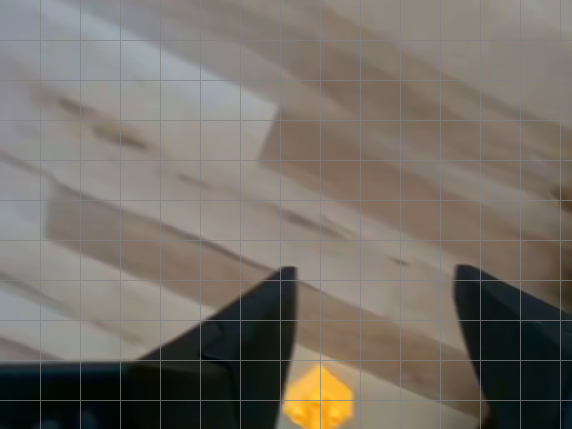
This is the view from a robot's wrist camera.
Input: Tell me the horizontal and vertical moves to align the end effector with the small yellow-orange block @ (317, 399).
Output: 2.7 centimetres left, 13.6 centimetres down.
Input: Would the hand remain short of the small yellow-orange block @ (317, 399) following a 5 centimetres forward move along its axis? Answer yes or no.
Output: Yes.
